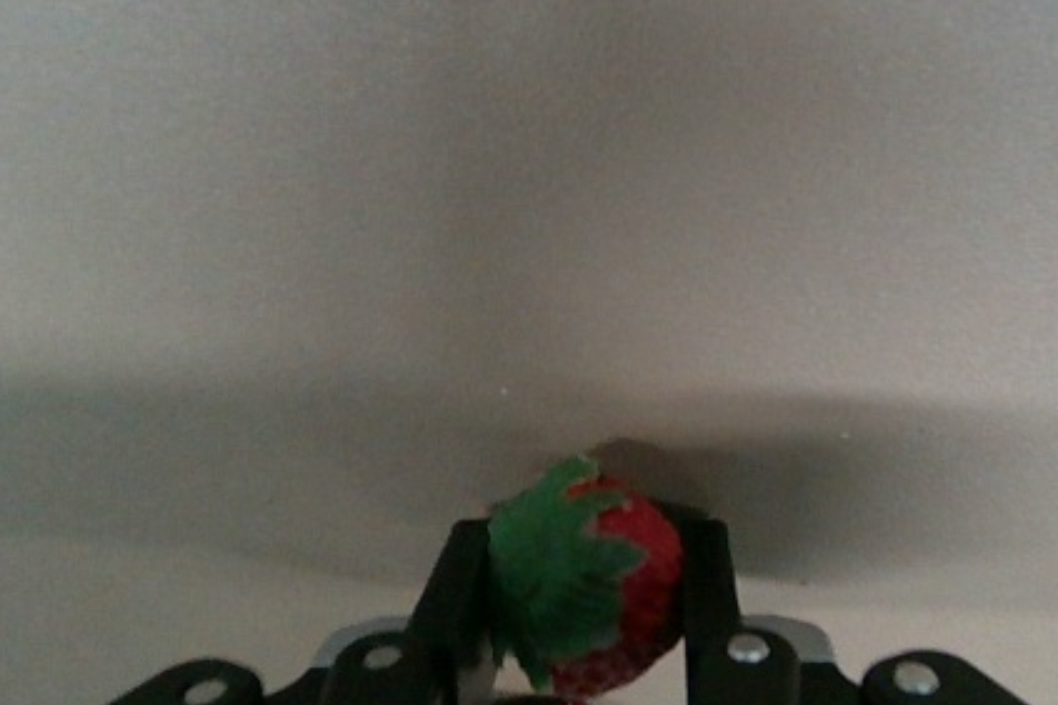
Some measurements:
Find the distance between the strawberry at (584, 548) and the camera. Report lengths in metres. The depth is 0.131m.
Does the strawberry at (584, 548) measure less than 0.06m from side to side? yes
